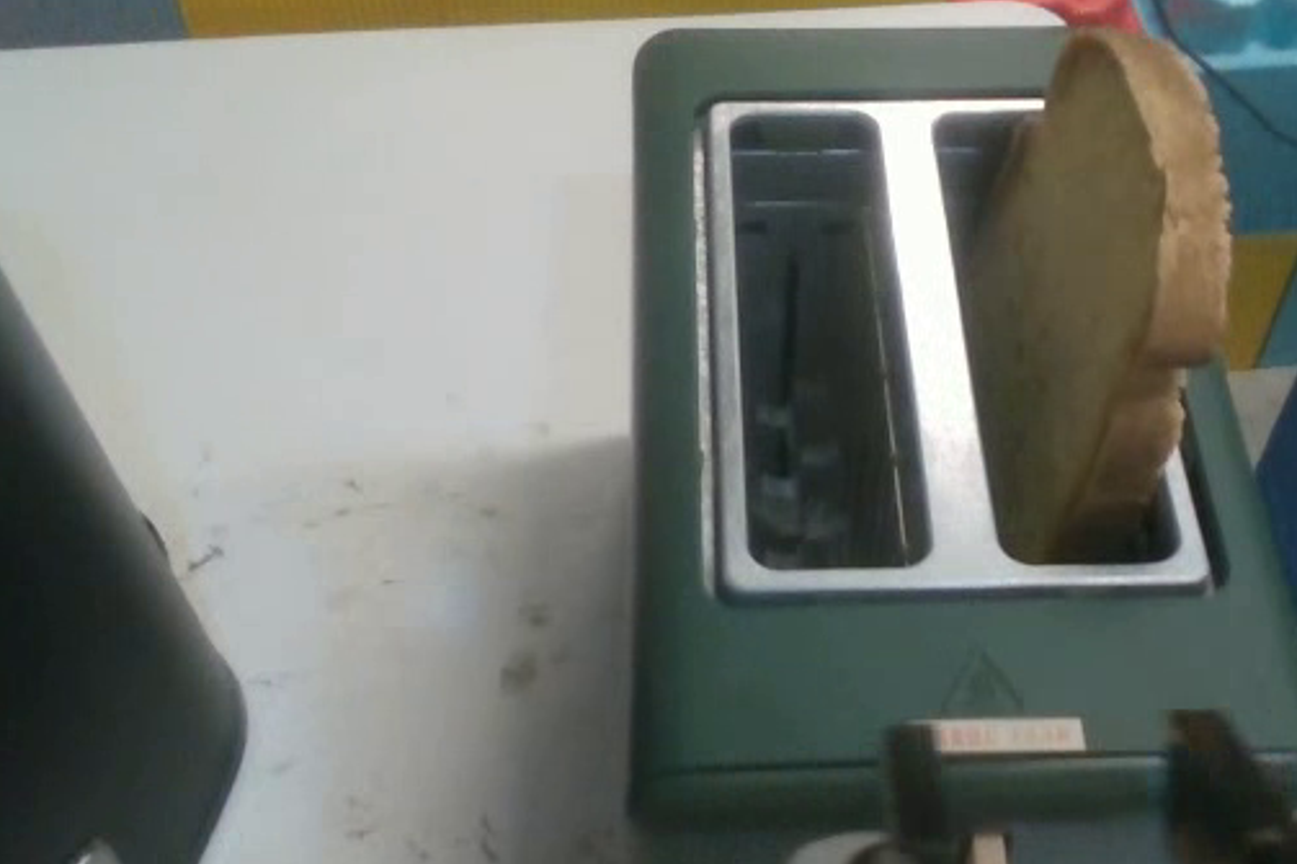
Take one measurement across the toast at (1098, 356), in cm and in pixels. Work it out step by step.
Physical size ≈ 10.5 cm
Edge pixels: (1098, 29), (1098, 545)
Size in pixels = 545 − 29 = 516 px
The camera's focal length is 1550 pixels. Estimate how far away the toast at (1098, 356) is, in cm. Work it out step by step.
Distance = focal length × physical size / size in pixels = 1550 × 10.5 / 516 = 31.5 cm
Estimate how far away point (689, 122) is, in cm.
36.8
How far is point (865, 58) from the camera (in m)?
0.383
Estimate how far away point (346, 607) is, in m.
0.471
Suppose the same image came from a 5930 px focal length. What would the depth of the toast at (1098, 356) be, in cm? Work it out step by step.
Distance = focal length × physical size / size in pixels = 5930 × 10.5 / 516 = 120.7 cm
